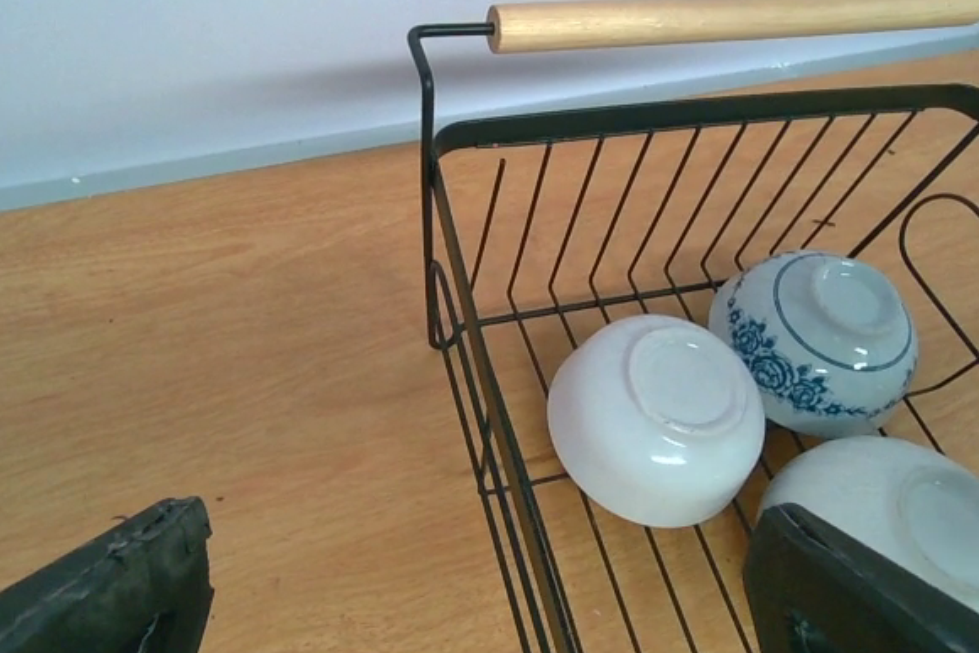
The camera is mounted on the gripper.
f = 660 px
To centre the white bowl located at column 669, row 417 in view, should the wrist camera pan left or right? Right.
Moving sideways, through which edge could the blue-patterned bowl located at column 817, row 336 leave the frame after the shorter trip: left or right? Right.
